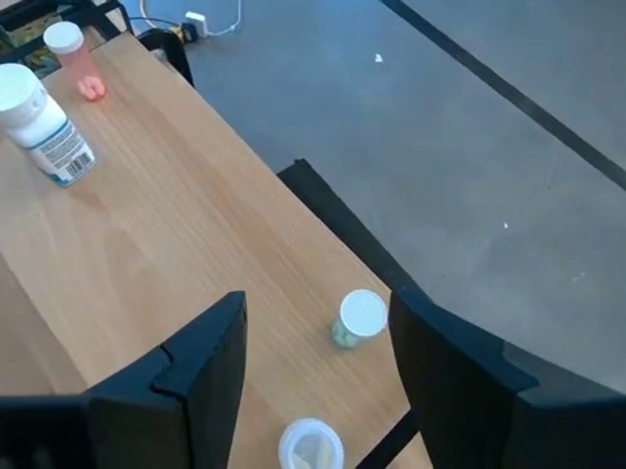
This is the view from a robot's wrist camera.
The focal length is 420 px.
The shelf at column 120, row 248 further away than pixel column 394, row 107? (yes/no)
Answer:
No.
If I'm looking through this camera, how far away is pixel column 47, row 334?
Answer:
Maybe 0.41 m.
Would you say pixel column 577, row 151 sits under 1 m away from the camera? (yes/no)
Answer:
No.
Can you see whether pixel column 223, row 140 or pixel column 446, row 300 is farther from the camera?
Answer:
Pixel column 446, row 300 sits farther back.
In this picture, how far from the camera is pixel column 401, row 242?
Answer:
Its depth is about 1.44 m.
